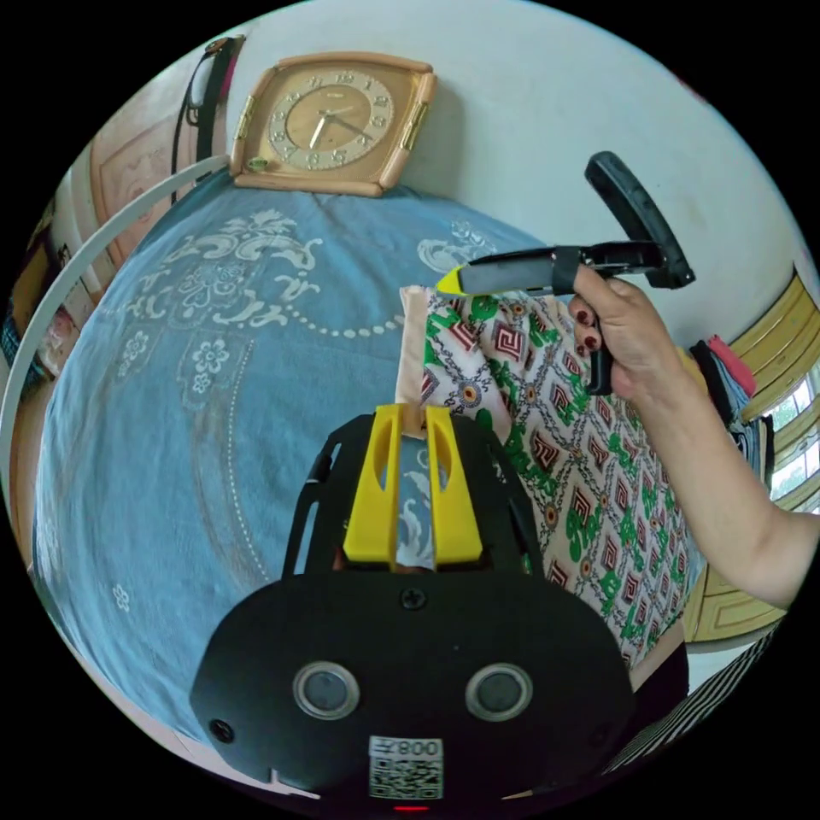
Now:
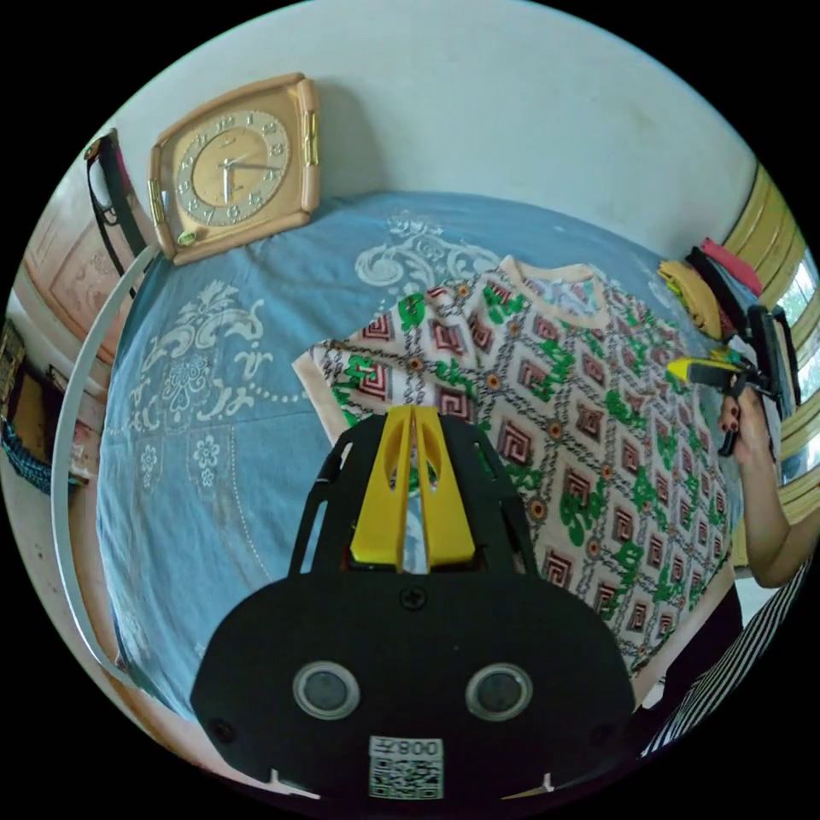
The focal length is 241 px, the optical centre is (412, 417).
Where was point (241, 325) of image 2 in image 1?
[292, 252]
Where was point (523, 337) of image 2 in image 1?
[554, 365]
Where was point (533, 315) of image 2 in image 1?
[563, 349]
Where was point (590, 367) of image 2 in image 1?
[601, 408]
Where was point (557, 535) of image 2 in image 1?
[561, 545]
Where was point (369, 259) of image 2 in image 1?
[431, 247]
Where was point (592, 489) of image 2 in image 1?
[591, 511]
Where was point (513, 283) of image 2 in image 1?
[551, 316]
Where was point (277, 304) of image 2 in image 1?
[335, 248]
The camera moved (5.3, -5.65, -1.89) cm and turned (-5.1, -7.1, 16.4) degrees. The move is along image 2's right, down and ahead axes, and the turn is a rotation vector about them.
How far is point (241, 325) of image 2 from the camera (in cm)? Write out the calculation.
Same point in image 1: (292, 252)
Lens distortion: too large to triangulate
Depth by eye ~ 25.8 cm
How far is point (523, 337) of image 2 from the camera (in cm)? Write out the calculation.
Same point in image 1: (554, 365)
Lens distortion: too large to triangulate
Depth by eye ~ 27.5 cm
